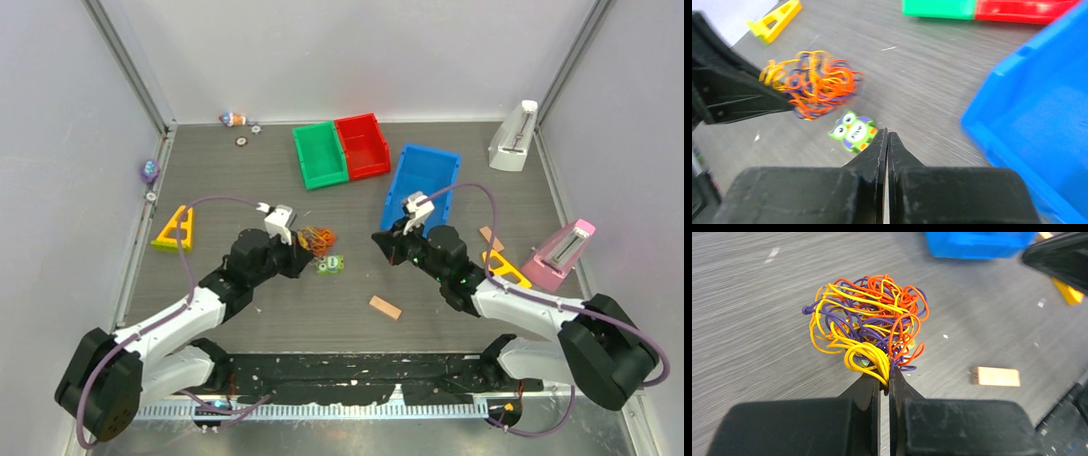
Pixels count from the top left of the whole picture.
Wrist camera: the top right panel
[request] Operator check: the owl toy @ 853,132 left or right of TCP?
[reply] Left
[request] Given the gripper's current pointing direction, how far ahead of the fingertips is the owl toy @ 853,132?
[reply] 0.082 m
